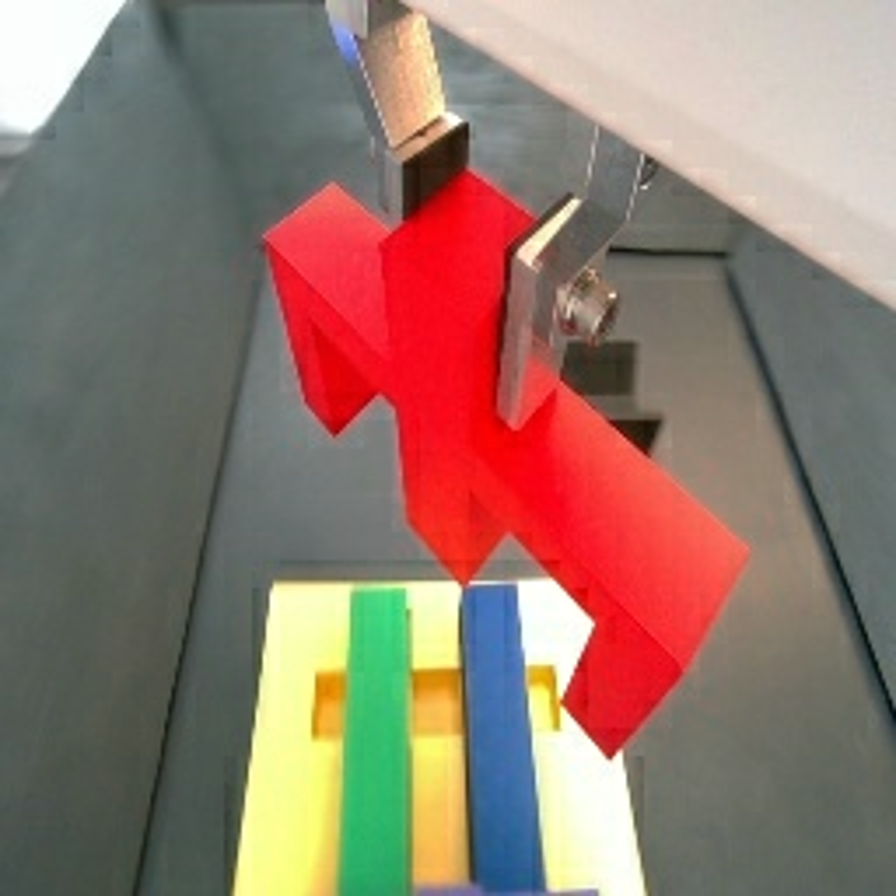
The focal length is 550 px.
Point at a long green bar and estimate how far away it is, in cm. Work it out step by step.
Pixel: (376, 848)
Opposite edges: (344, 742), (407, 742)
Size in pixels = 407 - 344 = 63 px
Real size ~ 3.6 cm
Depth = focal length * real size / size in pixels = 550 * 3.6 / 63 = 31.4 cm
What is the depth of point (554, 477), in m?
0.15
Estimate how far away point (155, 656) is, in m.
0.40
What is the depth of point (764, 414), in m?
0.54
